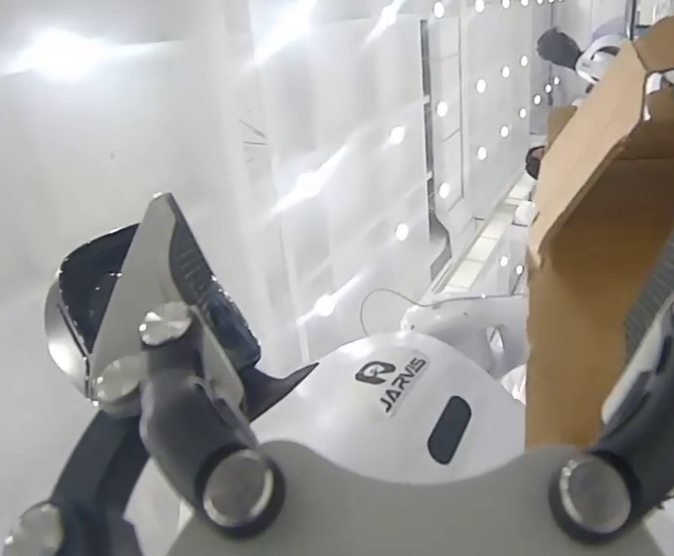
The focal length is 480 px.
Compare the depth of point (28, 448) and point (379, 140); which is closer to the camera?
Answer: point (28, 448)
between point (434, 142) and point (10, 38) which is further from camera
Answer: point (434, 142)
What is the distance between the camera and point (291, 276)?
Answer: 17.4 feet
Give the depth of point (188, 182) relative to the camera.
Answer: 14.3 feet
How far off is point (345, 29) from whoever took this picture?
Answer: 16.8 feet
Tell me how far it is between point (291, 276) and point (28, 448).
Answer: 8.3 feet
